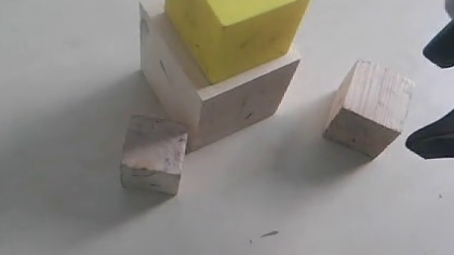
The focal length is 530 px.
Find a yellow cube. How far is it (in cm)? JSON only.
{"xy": [236, 5], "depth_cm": 28.9}
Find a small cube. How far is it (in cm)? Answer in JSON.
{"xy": [368, 115], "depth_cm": 39.2}
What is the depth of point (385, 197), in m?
0.428
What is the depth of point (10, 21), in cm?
40.5
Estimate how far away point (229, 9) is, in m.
0.287
